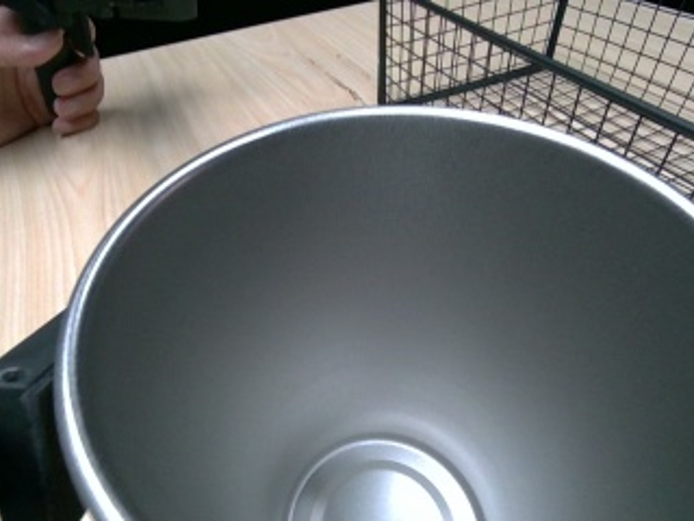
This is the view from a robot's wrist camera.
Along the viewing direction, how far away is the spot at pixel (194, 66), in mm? 398 mm
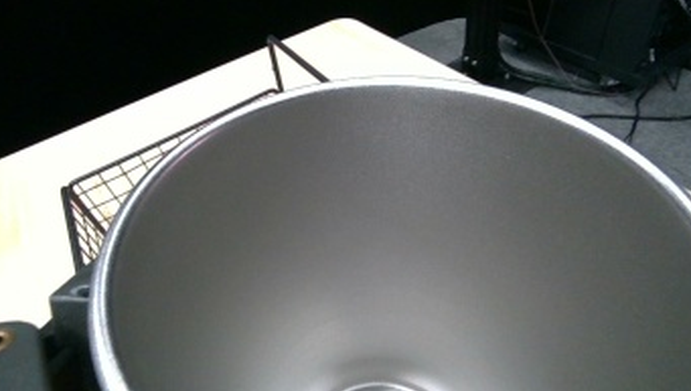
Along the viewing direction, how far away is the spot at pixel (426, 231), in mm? 95 mm
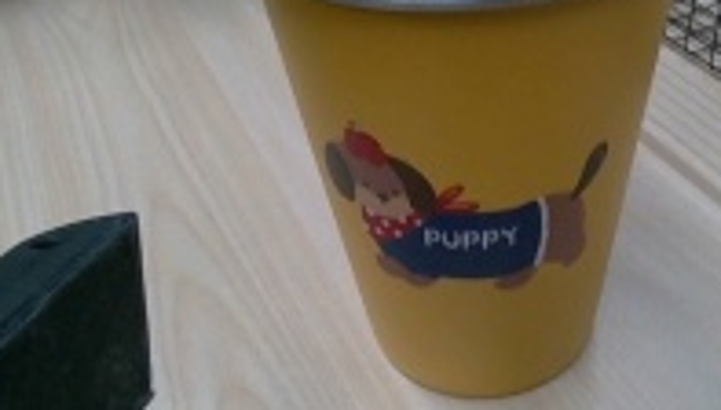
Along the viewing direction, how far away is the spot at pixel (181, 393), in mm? 205 mm
